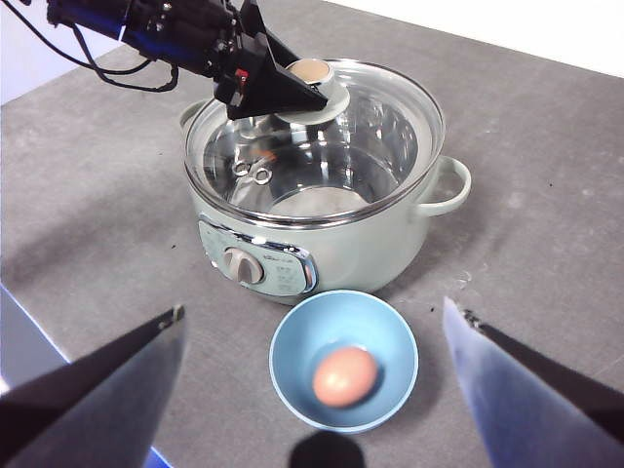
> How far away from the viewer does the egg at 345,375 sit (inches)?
The camera is 14.1 in from the egg at 345,375.
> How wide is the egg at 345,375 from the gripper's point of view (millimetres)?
My estimate is 58 mm.
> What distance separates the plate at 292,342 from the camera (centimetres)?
Close to 38.5 cm.
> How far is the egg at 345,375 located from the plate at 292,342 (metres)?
About 0.056 m, straight-line.
